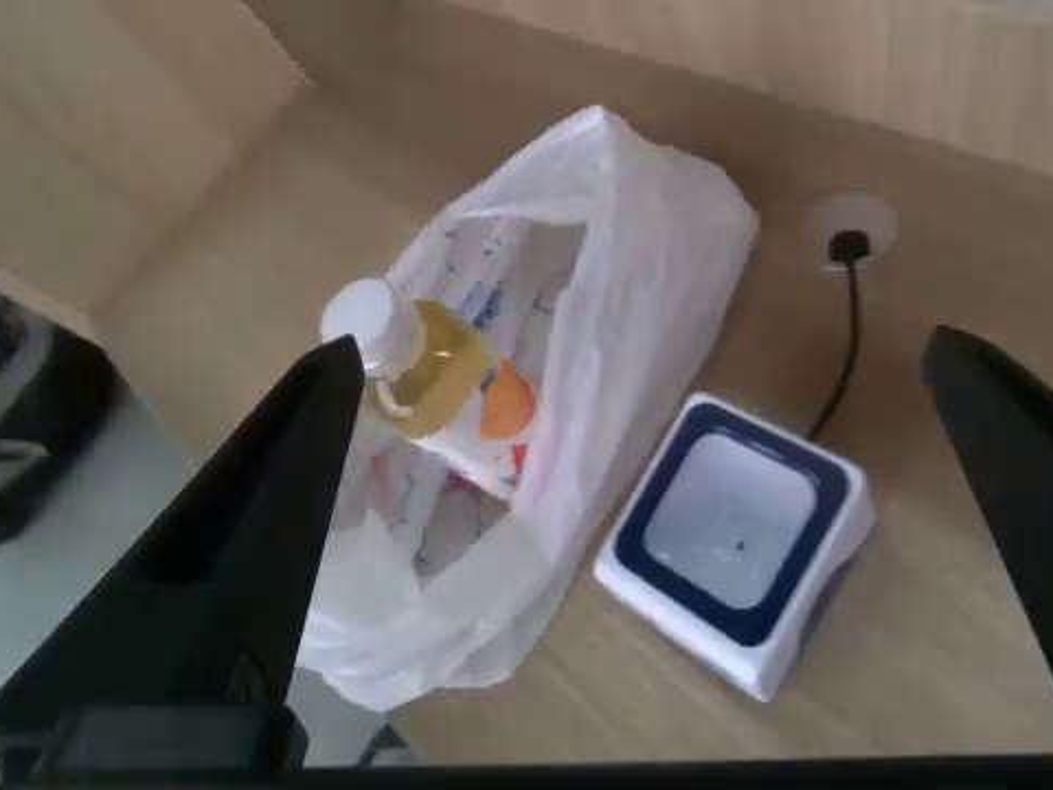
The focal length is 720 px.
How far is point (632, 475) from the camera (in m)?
0.418
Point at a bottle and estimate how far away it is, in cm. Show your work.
Location: (450, 396)
Edge pixels: (397, 429), (472, 329)
Size in the image = sqrt((472 - 397)**2 + (429 - 329)**2) = 125 px
Actual size ~ 5.9 cm
Distance = focal length * actual size / size in the image = 720 * 5.9 / 125 = 34.0 cm
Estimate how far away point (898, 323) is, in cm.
40.5
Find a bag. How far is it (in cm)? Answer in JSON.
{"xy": [626, 227], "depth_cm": 38.3}
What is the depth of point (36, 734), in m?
0.063
